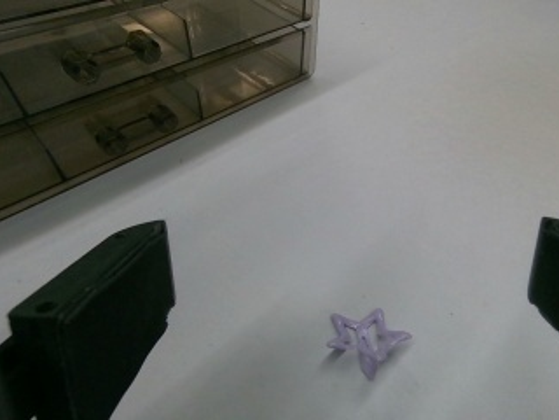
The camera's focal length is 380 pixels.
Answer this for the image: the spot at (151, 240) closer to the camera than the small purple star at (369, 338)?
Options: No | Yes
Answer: Yes
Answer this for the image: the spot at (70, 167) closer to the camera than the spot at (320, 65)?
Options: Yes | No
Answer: Yes
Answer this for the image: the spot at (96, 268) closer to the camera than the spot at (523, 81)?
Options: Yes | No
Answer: Yes
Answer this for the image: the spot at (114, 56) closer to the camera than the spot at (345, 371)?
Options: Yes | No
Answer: No
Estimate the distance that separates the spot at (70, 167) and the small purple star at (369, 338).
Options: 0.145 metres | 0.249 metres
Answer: 0.145 metres
